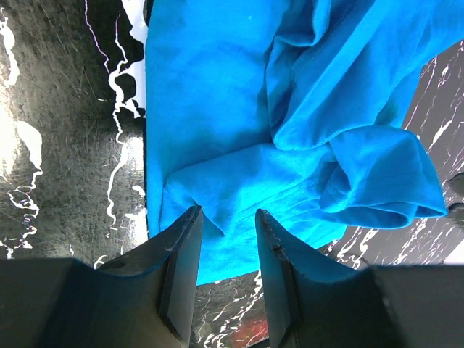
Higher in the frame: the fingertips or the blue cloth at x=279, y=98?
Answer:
In the frame, the blue cloth at x=279, y=98 appears higher than the fingertips.
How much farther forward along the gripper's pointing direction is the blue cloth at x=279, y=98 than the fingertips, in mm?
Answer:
Around 64 mm to go.
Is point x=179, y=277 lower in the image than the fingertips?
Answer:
Yes.
